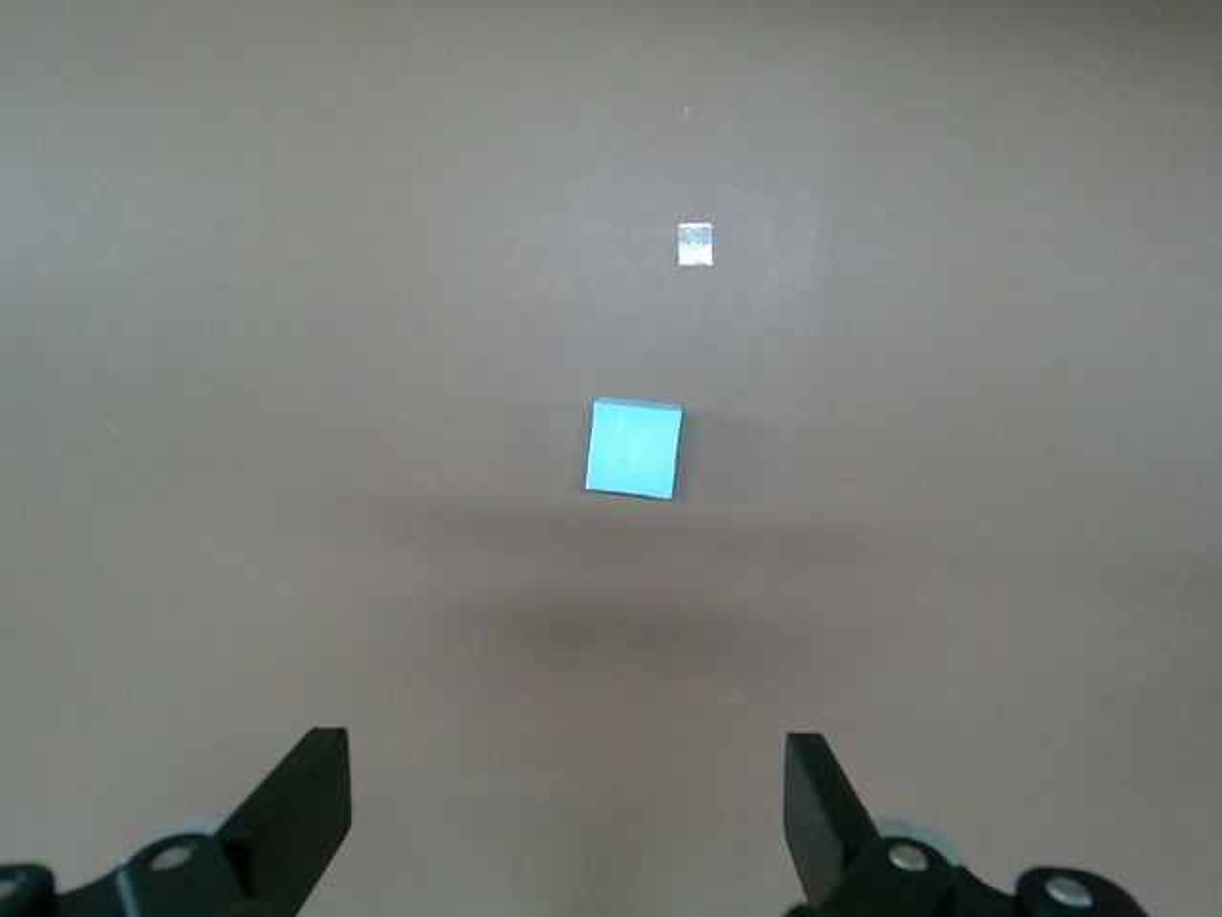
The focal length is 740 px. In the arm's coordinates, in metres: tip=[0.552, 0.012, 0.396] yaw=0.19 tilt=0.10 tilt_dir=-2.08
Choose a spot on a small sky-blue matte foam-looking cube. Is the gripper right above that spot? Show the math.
Small sky-blue matte foam-looking cube: at (634, 434)
Where the gripper would land: (636, 471)
Gap right in the image ≈ 0.000 m
Gap up in the image ≈ 0.025 m
Image right, in the arm's axes = (cos(yaw), sin(yaw)) = (cos(0.19), sin(0.19)) = (0.982, 0.189)
Image up, in the arm's axes = (-sin(yaw), cos(yaw)) = (-0.189, 0.982)
Move = gap right × image right + gap up × image up = 0.000 × (0.982, 0.189) + 0.025 × (-0.189, 0.982) = (-0.005, 0.025) m
Goal = tip + move = (0.552, 0.012) + (-0.005, 0.025) = (0.547, 0.037) m
Length of the move = √((-0.005)² + 0.025²) = 0.025 m
Lined up (within 0.02 m)? 0.025 ≥ 0.02, so no
